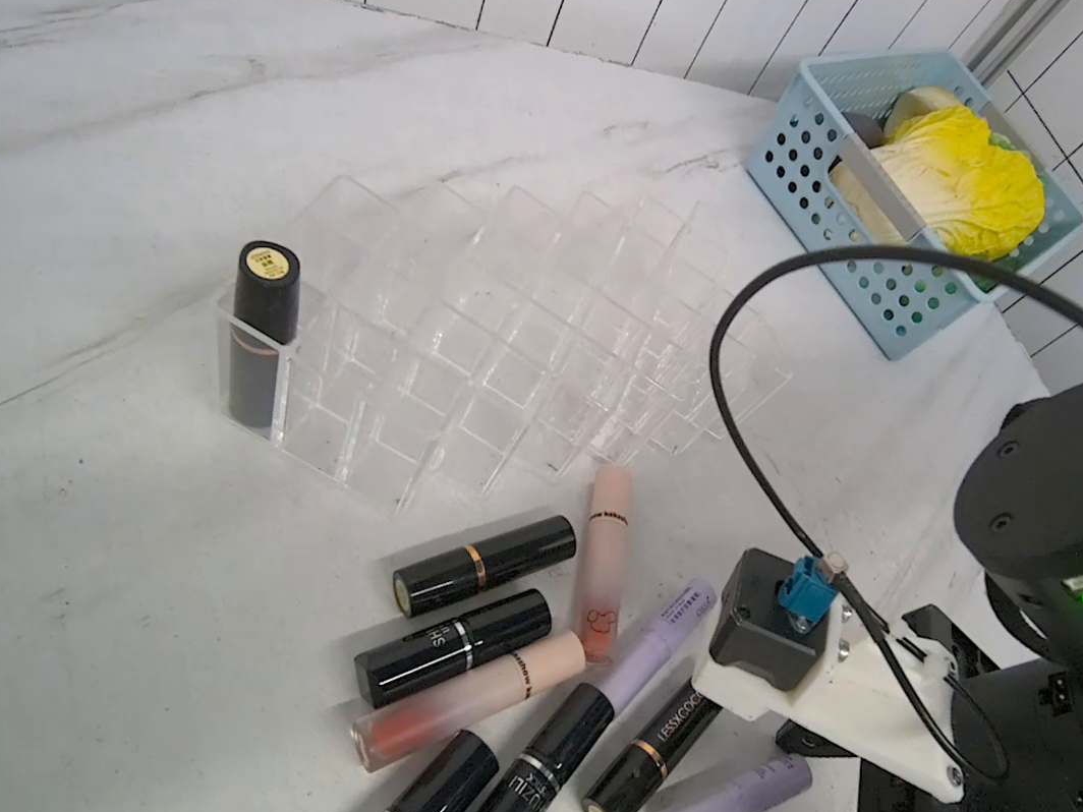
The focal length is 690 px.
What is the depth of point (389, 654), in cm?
25.1
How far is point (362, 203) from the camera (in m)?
0.35
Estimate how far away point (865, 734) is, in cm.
22.2
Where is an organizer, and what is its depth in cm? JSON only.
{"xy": [511, 349], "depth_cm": 35.4}
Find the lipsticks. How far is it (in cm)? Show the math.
Position in the image: (456, 648)
Endpoints: (359, 685), (549, 607)
Apparent size = sqrt((549 - 359)^2 + (685 - 607)^2) = 205 px
True size: about 7.9 cm
Depth = focal length * true size / apparent size = 690 * 7.9 / 205 = 26.6 cm
